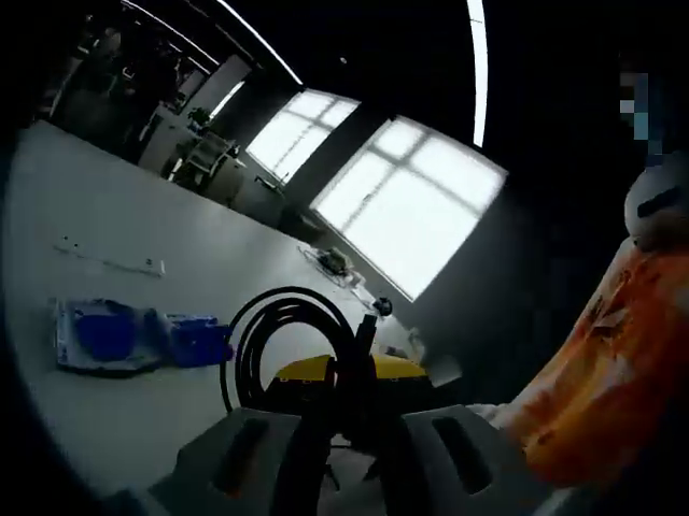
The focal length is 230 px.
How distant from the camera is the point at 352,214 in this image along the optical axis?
2681 millimetres

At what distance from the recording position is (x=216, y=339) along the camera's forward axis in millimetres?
352

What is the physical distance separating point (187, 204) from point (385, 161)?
245.8 centimetres

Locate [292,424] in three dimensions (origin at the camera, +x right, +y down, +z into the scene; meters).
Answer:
(-0.019, 0.054, 0.056)

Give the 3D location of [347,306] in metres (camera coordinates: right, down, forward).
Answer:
(-0.020, 0.264, 1.163)

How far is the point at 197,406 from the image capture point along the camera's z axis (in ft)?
0.72

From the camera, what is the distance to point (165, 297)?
0.33m

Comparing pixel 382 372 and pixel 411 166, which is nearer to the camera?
pixel 382 372

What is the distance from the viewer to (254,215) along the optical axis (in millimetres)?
1419

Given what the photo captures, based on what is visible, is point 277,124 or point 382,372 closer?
point 382,372

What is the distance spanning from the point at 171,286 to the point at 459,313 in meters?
2.18

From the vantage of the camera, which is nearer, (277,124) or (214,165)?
(214,165)

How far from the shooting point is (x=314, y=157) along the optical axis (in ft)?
9.97

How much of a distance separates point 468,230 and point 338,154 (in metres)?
1.95

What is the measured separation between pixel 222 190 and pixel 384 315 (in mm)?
2917

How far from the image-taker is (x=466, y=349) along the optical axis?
1839mm

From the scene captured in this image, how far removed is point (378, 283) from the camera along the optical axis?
7.707 ft
